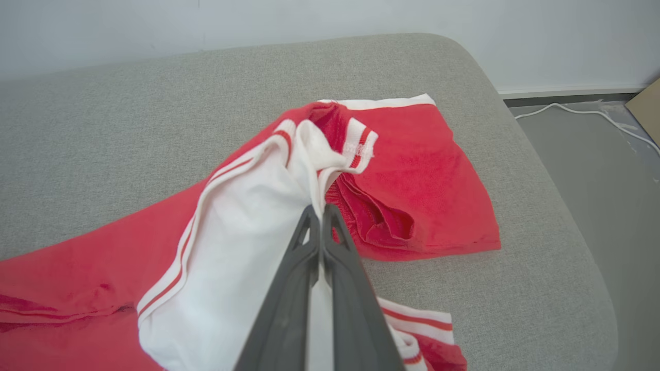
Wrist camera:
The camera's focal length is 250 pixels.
| farther one between the spot at column 235, row 26 and the spot at column 467, row 70 | spot at column 235, row 26 |
| the spot at column 509, row 164 camera depth (m) | 0.278 |
| the spot at column 413, row 289 distance from viewpoint (m) | 0.214 |
| lens-to-spot at column 521, row 267 distance (m) | 0.224 |
| Distance (the spot at column 532, row 262, the spot at column 509, row 164) (m) | 0.108 |
